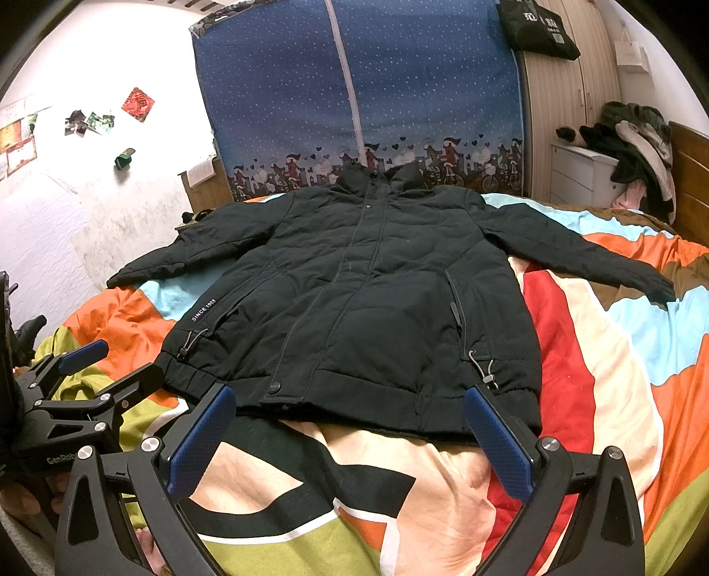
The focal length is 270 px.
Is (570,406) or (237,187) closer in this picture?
(570,406)

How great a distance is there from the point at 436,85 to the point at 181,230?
4.842 ft

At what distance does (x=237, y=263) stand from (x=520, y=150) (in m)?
1.32

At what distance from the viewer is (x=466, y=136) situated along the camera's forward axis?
94.5cm

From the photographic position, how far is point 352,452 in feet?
0.67

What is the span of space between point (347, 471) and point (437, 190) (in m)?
0.63

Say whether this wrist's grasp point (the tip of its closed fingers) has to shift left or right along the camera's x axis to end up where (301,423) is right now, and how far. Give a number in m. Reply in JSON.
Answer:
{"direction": "left", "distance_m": 0.048}

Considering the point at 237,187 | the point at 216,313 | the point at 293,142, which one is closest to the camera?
the point at 216,313

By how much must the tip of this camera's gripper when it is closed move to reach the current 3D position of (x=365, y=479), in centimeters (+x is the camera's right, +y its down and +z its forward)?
(1.0, 9.3, 4.6)

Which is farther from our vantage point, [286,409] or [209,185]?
[209,185]

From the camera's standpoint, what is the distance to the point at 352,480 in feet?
0.58

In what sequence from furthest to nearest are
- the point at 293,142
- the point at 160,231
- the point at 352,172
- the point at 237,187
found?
the point at 160,231, the point at 237,187, the point at 293,142, the point at 352,172

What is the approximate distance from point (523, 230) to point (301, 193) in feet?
1.79

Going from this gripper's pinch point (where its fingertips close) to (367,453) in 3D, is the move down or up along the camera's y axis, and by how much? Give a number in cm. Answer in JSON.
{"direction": "down", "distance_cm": 8.2}

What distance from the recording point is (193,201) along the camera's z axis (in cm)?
150.4

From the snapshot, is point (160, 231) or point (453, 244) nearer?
point (453, 244)

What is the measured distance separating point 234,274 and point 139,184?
2017 millimetres

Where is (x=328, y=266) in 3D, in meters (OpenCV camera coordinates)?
(-0.038, -0.070, 0.464)

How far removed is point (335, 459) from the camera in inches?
7.92

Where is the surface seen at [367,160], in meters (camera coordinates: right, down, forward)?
(0.075, -0.653, 1.082)

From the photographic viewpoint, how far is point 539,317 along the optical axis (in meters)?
0.30

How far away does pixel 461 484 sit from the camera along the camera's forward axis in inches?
6.71

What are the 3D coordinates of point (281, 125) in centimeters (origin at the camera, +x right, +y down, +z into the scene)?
(-32.1, -84.9, 103.3)

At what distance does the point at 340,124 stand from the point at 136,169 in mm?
1740

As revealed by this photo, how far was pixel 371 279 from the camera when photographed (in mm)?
410

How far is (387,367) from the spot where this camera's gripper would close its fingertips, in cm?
12.6

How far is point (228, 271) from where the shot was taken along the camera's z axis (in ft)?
1.61
